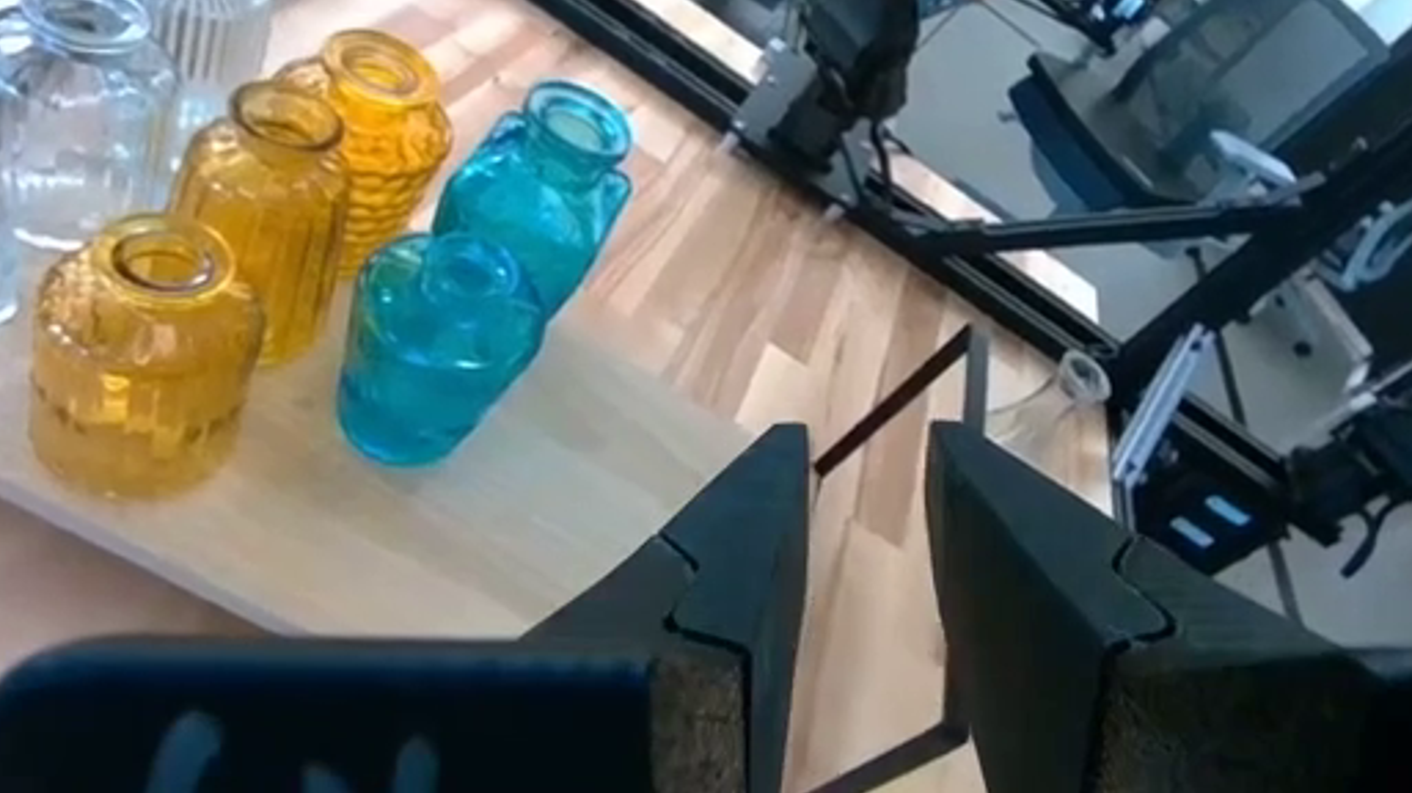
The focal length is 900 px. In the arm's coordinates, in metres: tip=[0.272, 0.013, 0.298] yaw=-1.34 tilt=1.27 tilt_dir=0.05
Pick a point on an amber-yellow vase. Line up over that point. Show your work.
Amber-yellow vase: at (147, 315)
Going straight down, the gripper lands: below the picture
Gap right in the picture ≈ -0.131 m
Gap up in the picture ≈ 0.123 m
Picture right, in the arm's axes = (cos(yaw), sin(yaw)) = (cos(-1.34), sin(-1.34)) = (0.229, -0.973)
Picture up, in the arm's axes = (-sin(yaw), cos(yaw)) = (0.973, 0.229)
Move = gap right × picture right + gap up × picture up = -0.131 × (0.229, -0.973) + 0.123 × (0.973, 0.229) = (0.090, 0.156) m
Goal = tip + move = (0.272, 0.013) + (0.090, 0.156) = (0.362, 0.169) m
Distance to move = √(0.090² + 0.156²) = 0.180 m
Lined up before the move (within 0.02 m)? 0.180 ≥ 0.02, so no
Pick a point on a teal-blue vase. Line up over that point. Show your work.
Teal-blue vase: at (538, 191)
Going straight down, the gripper lands: below the picture
Gap right in the picture ≈ -0.044 m
Gap up in the picture ≈ 0.236 m
Picture right, in the arm's axes = (cos(yaw), sin(yaw)) = (cos(-1.34), sin(-1.34)) = (0.229, -0.973)
Picture up, in the arm's axes = (-sin(yaw), cos(yaw)) = (0.973, 0.229)
Move = gap right × picture right + gap up × picture up = -0.044 × (0.229, -0.973) + 0.236 × (0.973, 0.229) = (0.220, 0.097) m
Goal = tip + move = (0.272, 0.013) + (0.220, 0.097) = (0.492, 0.110) m
Distance to move = √(0.220² + 0.097²) = 0.240 m
Lined up before the move (within 0.02 m)? 0.240 ≥ 0.02, so no
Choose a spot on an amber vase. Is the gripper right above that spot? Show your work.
Amber vase: at (262, 174)
Going straight down, the gripper lands: below the picture
Gap right in the picture ≈ -0.129 m
Gap up in the picture ≈ 0.189 m
Picture right, in the arm's axes = (cos(yaw), sin(yaw)) = (cos(-1.34), sin(-1.34)) = (0.229, -0.973)
Picture up, in the arm's axes = (-sin(yaw), cos(yaw)) = (0.973, 0.229)
Move = gap right × picture right + gap up × picture up = -0.129 × (0.229, -0.973) + 0.189 × (0.973, 0.229) = (0.154, 0.169) m
Goal = tip + move = (0.272, 0.013) + (0.154, 0.169) = (0.426, 0.182) m
Distance to move = √(0.154² + 0.169²) = 0.229 m
Lined up (within 0.02 m)? 0.229 ≥ 0.02, so no
